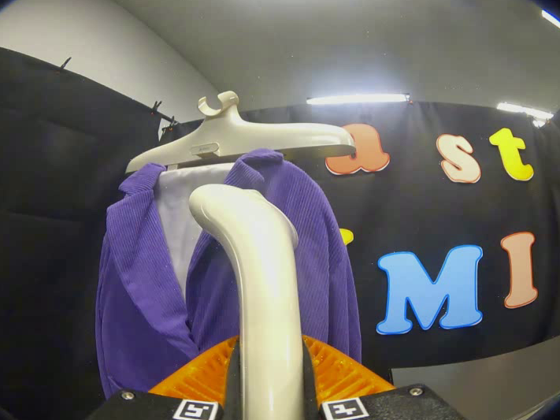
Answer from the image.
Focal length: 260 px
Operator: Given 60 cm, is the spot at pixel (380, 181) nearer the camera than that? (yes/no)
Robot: No.
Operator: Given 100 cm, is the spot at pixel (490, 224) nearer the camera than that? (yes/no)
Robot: Yes.
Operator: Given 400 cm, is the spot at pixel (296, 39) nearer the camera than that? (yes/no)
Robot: Yes.
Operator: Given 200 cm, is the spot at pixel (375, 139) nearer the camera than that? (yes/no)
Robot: Yes.
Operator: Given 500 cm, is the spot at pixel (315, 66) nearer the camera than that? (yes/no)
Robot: Yes.
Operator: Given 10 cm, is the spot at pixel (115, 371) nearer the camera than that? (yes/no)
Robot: No.
